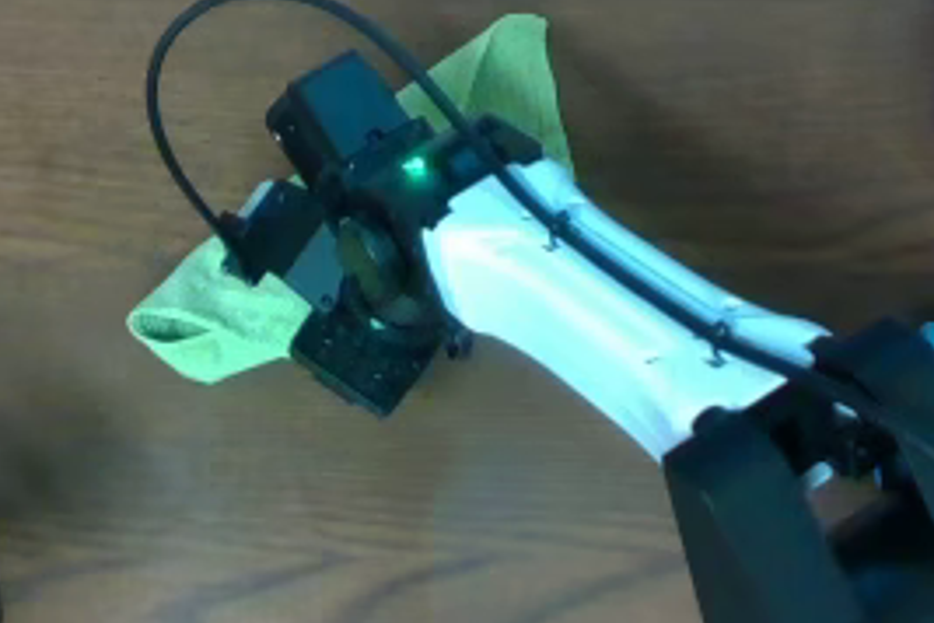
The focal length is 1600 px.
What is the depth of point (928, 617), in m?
0.509
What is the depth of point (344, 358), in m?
0.825
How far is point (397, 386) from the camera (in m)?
0.825
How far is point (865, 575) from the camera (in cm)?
51.6
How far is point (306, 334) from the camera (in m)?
0.825
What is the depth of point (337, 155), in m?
0.732
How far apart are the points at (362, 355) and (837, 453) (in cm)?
33.0
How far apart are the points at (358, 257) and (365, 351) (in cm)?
15.0
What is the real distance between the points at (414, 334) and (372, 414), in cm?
6.2
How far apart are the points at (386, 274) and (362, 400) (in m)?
0.162
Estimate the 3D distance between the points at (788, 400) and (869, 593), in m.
0.067
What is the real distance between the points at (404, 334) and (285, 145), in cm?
10.9
